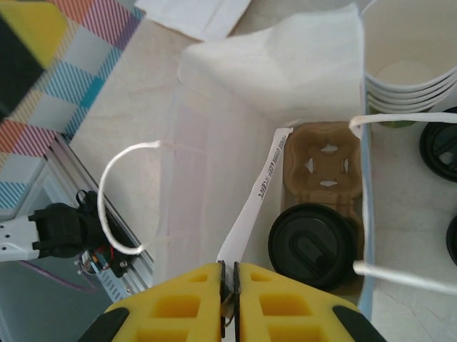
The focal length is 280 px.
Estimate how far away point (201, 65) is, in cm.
21.0
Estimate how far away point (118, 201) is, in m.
0.581
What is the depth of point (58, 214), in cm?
47.2
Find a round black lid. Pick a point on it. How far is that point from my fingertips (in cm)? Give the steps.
Where the fingertips would meet: at (229, 277), depth ≈ 9.3 cm
Round black lid: at (311, 249), depth ≈ 27.6 cm
Forward = object depth - fingertip depth = 27.6 - 9.3 = 18.3 cm
Right of the fingertips ≈ 8.4 cm
Down from the fingertips ≈ 4.1 cm
Total distance = √(forward² + right² + down²) = √(18.3² + 8.4² + 4.1²) = 20.5 cm
